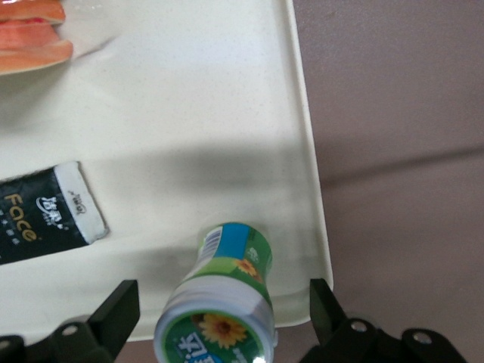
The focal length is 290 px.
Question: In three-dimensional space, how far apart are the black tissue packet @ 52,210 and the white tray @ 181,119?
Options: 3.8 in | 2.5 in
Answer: 3.8 in

